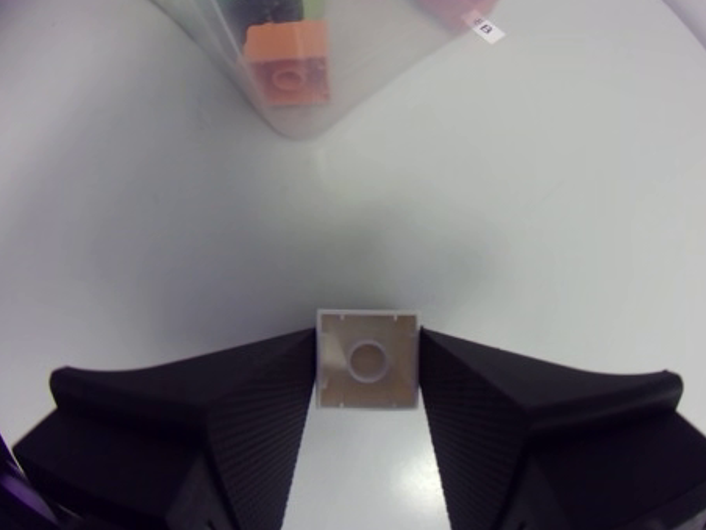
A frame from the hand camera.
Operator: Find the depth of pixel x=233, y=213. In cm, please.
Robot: 13.4
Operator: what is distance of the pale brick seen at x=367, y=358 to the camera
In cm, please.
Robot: 10.6
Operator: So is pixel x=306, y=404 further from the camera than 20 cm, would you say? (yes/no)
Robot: no
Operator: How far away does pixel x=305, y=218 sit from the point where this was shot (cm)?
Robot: 13.4
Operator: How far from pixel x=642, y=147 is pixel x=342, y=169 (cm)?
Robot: 16.8
